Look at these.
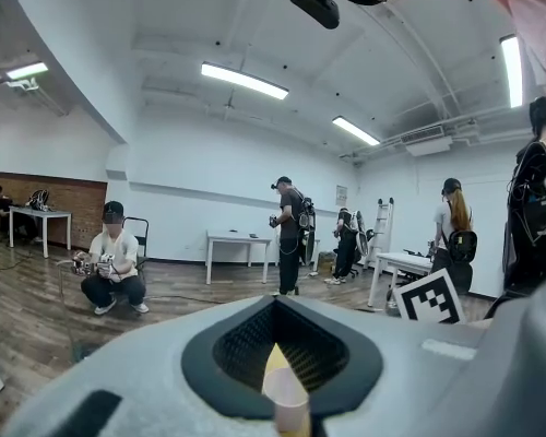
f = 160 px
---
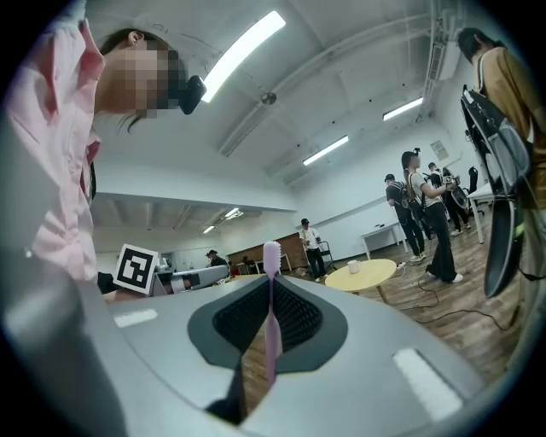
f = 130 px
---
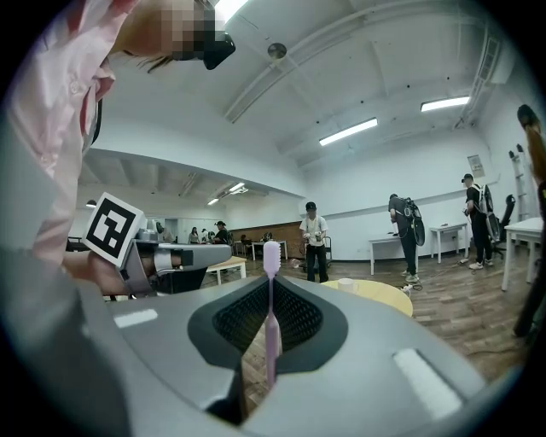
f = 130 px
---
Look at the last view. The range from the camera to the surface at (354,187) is 3.0 metres.
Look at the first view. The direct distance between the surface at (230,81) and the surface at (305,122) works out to 2.0 metres.
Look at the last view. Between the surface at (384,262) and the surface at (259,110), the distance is 4.3 metres.
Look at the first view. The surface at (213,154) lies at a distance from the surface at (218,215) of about 1.2 metres.
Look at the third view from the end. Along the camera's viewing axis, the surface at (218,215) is 3.0 metres out.
